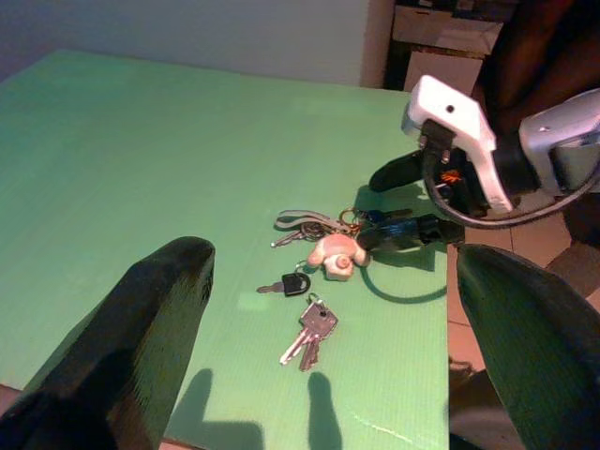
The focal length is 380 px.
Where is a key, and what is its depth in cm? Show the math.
Pixel: (294, 283)
Endpoints: (258, 291), (309, 280)
Apparent span = √((309 − 258)² + (291 − 280)²) = 52 px
True span ≈ 4.0 cm
Distance = focal length × true span ÷ apparent span = 380 × 4.0 ÷ 52 = 29.2 cm
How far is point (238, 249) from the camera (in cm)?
31.7
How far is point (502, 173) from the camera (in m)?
0.255
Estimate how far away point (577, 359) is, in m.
0.061
